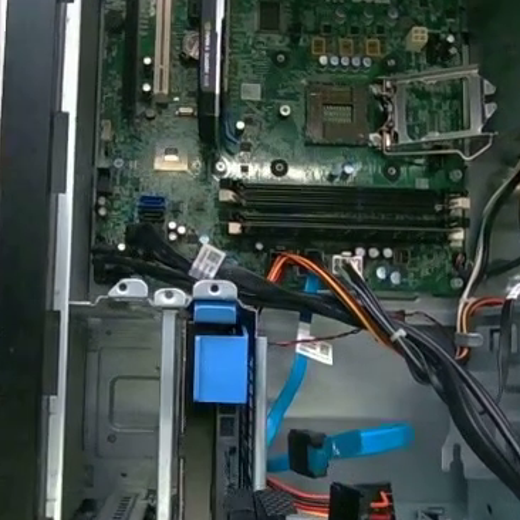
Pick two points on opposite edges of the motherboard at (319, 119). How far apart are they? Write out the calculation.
Physical size ≈ 24.3 cm
Edges: (101, 109), (470, 126)
Size in pixels = √((470 − 101)² + (126 − 109)²) = 369 px
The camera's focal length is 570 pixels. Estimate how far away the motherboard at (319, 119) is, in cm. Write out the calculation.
Depth = focal length × physical size ÷ size in pixels = 570 × 24.3 ÷ 369 = 37.5 cm
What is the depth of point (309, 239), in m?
0.36
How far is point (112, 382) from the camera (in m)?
0.37
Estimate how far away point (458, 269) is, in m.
0.36
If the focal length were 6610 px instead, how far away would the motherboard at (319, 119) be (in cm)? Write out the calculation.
Depth = focal length × physical size ÷ size in pixels = 6610 × 24.3 ÷ 369 = 435.3 cm
